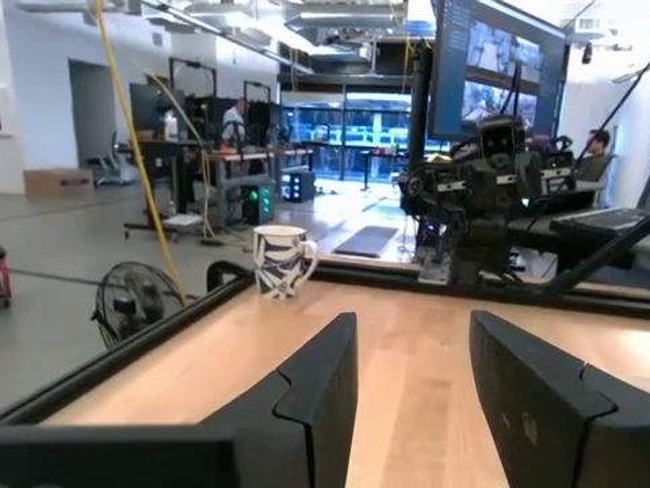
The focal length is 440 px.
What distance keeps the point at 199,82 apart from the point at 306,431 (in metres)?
5.783

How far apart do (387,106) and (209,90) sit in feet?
6.978

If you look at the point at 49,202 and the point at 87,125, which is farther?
the point at 87,125

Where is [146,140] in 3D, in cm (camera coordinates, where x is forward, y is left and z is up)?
(401.6, 154.4, 90.6)

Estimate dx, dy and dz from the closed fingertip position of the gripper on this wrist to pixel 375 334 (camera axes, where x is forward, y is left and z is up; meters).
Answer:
(0.469, -0.047, -0.099)

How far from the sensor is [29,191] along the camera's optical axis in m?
5.774

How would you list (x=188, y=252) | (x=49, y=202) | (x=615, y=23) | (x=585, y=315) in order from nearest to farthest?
(x=585, y=315), (x=188, y=252), (x=615, y=23), (x=49, y=202)

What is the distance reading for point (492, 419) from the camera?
8.8 cm

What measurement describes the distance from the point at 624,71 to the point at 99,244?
5782 millimetres

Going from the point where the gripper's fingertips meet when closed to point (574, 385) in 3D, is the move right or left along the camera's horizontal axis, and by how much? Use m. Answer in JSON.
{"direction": "right", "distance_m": 0.017}

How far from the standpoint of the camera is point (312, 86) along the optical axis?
551.9 centimetres

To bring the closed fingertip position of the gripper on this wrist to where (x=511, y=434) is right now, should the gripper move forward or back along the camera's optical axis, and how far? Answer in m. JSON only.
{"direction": "back", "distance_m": 0.029}

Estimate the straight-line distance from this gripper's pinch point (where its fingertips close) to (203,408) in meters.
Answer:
0.358

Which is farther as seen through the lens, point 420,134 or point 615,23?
point 615,23

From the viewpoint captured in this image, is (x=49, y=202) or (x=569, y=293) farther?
(x=49, y=202)

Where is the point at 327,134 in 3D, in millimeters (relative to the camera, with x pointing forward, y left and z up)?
(5394, -40, 1329)

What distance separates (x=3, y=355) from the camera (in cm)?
230.4

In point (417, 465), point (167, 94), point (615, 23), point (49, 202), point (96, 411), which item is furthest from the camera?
point (49, 202)

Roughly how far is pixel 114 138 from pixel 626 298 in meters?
6.702

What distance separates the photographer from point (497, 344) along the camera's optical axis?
83 mm

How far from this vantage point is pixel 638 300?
66.7 centimetres

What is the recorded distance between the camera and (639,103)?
454.0cm

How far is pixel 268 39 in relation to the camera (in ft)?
17.978

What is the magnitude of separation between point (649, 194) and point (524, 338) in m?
2.396

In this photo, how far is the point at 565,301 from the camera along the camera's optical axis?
0.676 m

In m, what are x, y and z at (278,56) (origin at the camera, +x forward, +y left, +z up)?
(5.422, 0.551, 2.278)

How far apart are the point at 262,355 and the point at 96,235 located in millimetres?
4488
